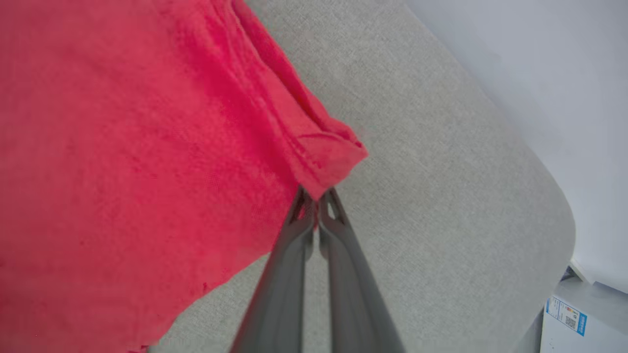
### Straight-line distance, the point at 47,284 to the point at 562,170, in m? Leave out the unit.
0.69

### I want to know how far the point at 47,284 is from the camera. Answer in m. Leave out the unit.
0.17

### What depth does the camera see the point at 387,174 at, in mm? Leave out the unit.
217

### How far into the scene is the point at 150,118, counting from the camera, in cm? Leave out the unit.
18

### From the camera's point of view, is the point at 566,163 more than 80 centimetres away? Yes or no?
No

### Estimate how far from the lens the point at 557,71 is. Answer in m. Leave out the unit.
0.29

